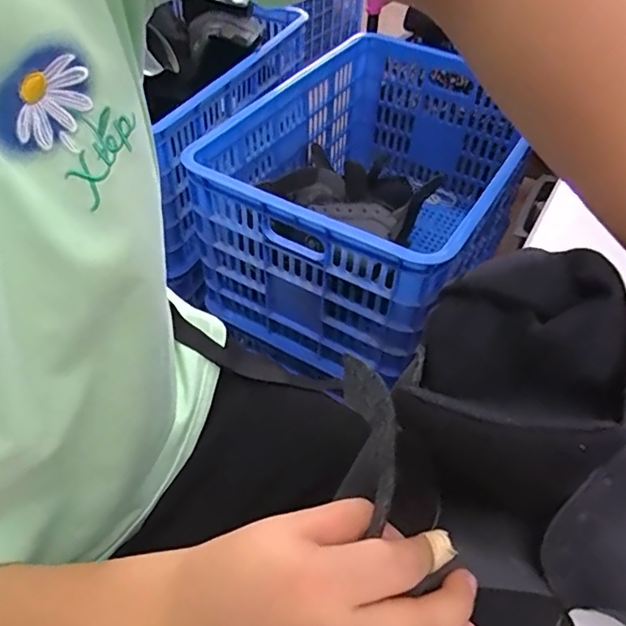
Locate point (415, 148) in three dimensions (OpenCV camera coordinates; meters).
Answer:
(0.214, -0.342, 1.113)

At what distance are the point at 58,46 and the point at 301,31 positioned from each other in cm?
99.9

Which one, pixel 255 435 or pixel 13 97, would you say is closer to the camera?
pixel 13 97

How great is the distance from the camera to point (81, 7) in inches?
7.86

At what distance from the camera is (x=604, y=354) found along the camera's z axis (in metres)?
0.237

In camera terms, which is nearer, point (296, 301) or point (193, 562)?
point (193, 562)

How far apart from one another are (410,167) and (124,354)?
963 millimetres

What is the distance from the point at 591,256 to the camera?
245 mm

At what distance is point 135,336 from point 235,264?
0.543 m

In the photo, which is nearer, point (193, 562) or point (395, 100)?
point (193, 562)

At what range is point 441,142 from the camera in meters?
1.078

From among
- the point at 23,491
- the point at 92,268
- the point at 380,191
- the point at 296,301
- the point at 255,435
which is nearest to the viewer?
the point at 92,268

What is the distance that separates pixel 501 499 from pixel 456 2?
0.234 m

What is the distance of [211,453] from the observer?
1.777ft

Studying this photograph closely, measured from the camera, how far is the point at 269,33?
111.8 cm

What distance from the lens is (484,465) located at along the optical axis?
254 mm

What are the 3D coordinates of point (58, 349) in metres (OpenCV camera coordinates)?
(-0.119, 0.017, 0.250)

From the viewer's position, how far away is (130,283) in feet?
0.866

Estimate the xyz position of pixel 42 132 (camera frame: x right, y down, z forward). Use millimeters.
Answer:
(-105, -70, 207)

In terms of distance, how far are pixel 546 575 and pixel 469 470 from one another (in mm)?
57

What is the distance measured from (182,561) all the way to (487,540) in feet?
0.486

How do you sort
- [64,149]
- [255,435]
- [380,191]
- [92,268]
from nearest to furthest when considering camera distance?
[64,149]
[92,268]
[255,435]
[380,191]

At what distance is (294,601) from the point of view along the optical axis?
22.1 cm
